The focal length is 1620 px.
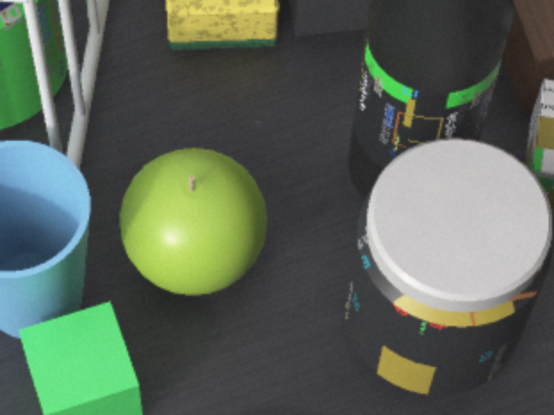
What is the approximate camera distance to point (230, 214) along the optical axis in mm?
724

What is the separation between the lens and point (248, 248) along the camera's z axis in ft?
2.407

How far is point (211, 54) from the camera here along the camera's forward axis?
0.833 m

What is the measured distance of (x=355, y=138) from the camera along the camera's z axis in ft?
2.525

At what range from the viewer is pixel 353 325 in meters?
0.740

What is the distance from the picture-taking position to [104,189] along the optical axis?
794 mm

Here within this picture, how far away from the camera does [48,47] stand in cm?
77.6

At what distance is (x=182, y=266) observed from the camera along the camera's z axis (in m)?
0.725
